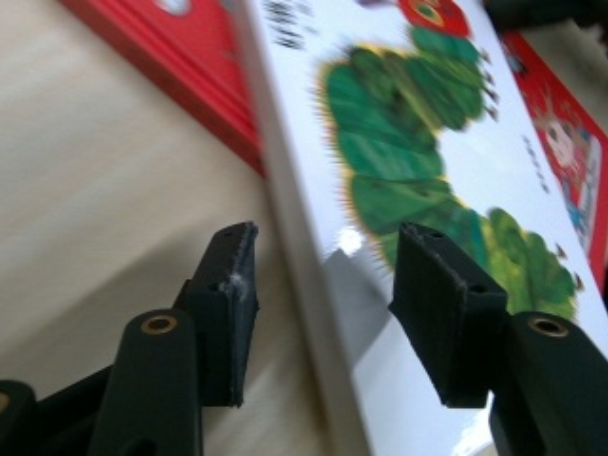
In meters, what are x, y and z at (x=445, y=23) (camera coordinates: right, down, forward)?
(0.059, -0.086, 0.174)

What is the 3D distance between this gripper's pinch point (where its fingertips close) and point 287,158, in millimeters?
29

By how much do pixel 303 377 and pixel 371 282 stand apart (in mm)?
42

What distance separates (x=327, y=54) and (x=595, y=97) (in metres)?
0.24

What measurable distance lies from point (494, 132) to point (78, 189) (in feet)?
0.50

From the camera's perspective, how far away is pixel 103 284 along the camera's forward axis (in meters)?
0.10

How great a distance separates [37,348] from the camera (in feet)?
0.30

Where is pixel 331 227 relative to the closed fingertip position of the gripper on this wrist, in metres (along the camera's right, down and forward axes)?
(0.001, -0.007, 0.005)

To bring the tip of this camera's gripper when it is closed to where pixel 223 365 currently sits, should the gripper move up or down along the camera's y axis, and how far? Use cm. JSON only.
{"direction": "down", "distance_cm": 1.8}

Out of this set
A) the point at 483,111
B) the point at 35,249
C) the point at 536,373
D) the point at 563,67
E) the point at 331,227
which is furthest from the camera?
the point at 563,67

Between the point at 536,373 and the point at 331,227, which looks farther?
the point at 331,227

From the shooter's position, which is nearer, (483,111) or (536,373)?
(536,373)

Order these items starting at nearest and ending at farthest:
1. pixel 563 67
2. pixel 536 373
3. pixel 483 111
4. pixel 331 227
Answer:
pixel 536 373 → pixel 331 227 → pixel 483 111 → pixel 563 67

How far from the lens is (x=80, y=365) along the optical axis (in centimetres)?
9.5

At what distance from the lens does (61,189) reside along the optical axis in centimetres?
10.2

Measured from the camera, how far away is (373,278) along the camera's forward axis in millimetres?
102

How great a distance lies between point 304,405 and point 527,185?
125 mm

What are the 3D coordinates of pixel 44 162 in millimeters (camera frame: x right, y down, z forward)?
(-66, -17, 102)

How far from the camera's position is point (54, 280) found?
0.10 m

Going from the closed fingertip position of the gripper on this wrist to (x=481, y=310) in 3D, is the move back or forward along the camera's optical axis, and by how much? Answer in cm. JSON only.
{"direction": "back", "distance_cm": 4.2}

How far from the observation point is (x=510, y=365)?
6.7cm

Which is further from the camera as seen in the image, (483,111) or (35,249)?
(483,111)

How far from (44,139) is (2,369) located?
0.185 feet

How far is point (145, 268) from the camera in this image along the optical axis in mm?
108

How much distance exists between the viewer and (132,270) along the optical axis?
106 mm

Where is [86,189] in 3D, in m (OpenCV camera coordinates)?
(-0.057, -0.010, 0.105)

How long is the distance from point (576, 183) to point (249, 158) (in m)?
0.18
